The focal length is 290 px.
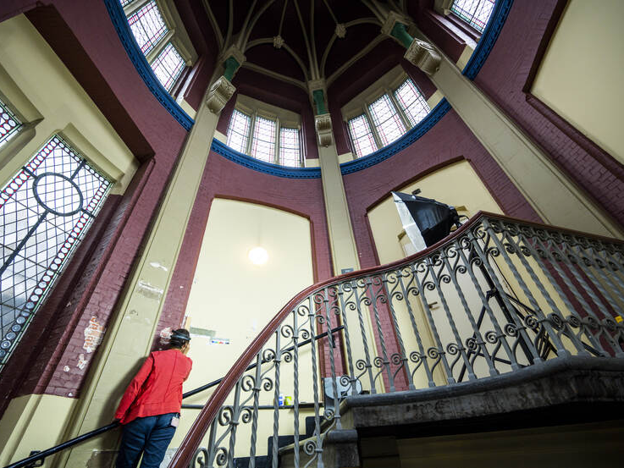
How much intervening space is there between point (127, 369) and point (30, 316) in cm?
136

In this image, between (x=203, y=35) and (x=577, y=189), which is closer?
(x=577, y=189)

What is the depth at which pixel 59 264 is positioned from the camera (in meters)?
4.01

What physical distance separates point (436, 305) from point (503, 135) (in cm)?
331

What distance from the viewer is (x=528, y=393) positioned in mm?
1861

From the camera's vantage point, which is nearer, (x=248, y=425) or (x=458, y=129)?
(x=248, y=425)

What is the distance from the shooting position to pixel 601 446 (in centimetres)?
249

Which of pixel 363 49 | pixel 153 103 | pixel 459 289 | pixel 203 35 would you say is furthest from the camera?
pixel 363 49

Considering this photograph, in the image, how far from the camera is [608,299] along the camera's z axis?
2.54m

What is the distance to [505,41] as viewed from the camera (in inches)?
224

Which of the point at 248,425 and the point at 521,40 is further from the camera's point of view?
the point at 521,40

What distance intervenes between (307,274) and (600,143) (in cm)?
509

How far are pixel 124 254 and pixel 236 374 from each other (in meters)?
3.18

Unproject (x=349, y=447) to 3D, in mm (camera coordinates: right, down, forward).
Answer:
(251, 1441, 1995)

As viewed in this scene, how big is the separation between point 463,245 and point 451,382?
48.0 inches

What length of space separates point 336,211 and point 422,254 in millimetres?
4381

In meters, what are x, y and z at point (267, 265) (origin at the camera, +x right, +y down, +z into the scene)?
(-0.92, 0.66, 6.16)

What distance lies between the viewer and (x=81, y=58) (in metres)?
4.26

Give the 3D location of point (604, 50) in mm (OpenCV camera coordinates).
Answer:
(3846, -2420, 3957)

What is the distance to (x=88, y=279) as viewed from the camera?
3.83 metres

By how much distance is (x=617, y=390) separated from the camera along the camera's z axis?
181 cm

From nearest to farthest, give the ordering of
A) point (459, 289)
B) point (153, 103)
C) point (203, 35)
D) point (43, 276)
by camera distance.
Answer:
point (459, 289), point (43, 276), point (153, 103), point (203, 35)

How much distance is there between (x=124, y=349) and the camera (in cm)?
372
